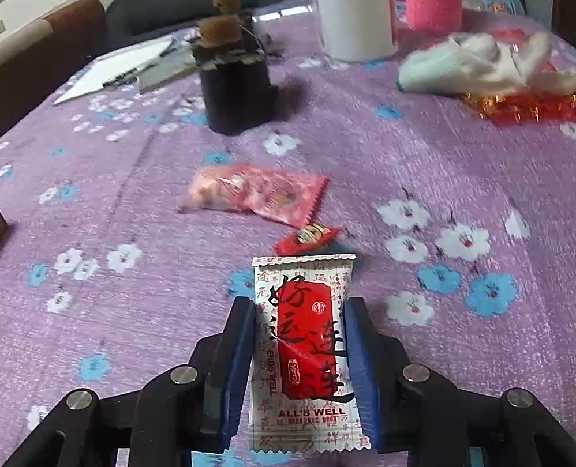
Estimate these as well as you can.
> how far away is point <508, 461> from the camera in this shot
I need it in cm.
Approximately 5.0 centimetres.
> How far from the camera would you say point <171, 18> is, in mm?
Approximately 1255 millimetres.
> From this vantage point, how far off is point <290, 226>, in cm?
Approximately 19.5 centimetres.
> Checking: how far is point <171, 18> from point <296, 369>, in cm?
Approximately 157.6 centimetres.
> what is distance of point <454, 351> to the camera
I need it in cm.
Approximately 13.0 centimetres.
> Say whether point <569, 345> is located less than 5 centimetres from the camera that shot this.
No.
